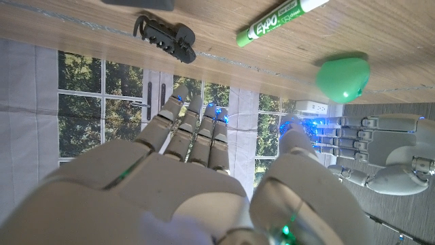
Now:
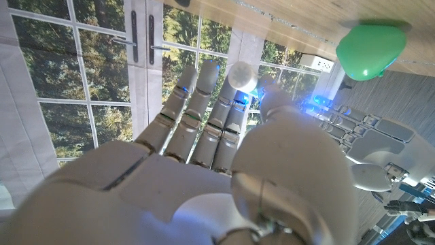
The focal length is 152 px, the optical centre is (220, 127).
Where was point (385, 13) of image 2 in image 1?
[341, 48]
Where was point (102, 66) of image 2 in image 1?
[119, 125]
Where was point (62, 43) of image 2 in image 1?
[91, 110]
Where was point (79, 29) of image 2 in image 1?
[106, 99]
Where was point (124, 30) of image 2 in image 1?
[141, 96]
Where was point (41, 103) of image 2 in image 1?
[60, 163]
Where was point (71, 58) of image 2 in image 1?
[95, 121]
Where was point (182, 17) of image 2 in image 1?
[188, 82]
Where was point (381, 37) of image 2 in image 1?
[347, 65]
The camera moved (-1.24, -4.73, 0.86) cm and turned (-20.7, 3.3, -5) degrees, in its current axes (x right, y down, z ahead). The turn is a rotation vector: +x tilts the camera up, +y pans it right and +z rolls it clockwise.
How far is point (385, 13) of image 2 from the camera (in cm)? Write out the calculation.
In image 1: (341, 48)
Lens distortion: small, but non-square pixels can throw off triangulation
Depth ≈ 18.4 cm
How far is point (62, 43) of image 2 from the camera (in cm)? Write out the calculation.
In image 1: (91, 110)
Lens distortion: small, but non-square pixels can throw off triangulation
Depth ≈ 40.1 cm
